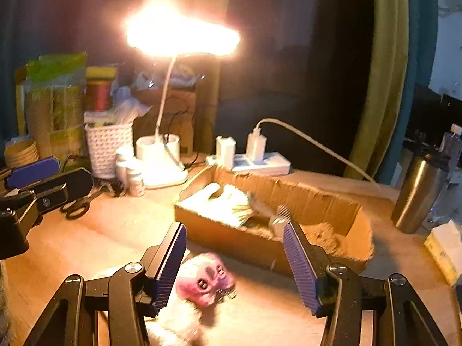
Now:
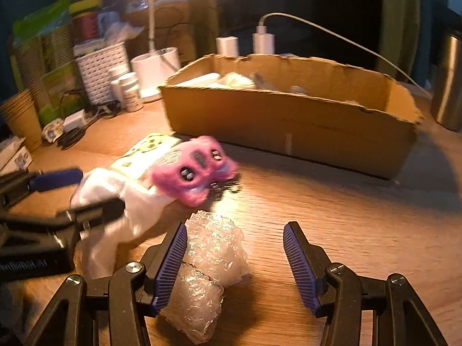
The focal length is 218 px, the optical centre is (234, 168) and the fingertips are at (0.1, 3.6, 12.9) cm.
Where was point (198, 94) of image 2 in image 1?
[206, 222]
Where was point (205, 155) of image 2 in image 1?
[213, 270]
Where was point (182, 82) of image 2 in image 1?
[189, 197]
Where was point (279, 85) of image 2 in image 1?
[267, 202]
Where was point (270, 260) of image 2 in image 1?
[257, 345]
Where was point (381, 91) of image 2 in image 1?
[348, 215]
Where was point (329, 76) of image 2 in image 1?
[310, 200]
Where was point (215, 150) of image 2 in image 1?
[219, 266]
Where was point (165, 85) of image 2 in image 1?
[177, 203]
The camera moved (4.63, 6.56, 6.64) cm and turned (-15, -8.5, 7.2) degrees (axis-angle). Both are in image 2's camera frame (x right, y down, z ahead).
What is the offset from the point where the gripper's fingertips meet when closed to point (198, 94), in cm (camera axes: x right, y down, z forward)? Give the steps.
In image 1: (206, 222)
Lens distortion: too large to triangulate
Depth by eye: about 19.4 cm
Right of the camera: about -3.4 cm
Down from the camera: about -7.0 cm
From the fingertips = (right, down, depth) - fingertips = (-3.4, -7.0, 19.4) - (0.1, 3.6, 12.9) = (-3.5, -10.6, 6.5) cm
Is that point where the fingertips would close? no
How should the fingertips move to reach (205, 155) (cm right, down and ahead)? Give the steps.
In image 1: (213, 270)
Lens distortion: too large to triangulate
Depth by eye: about 17.6 cm
Right of the camera = (x - centre x) * depth / focal length = (205 - 234) * 17.6 / 218 = -2.3 cm
Down from the camera = (y - centre y) * depth / focal length = (155 - 168) * 17.6 / 218 = -1.0 cm
From the fingertips = (right, down, depth) - fingertips = (-2.3, -1.0, 17.6) - (0.1, 3.6, 12.9) = (-2.4, -4.6, 4.7) cm
Is that point where the fingertips would close? no
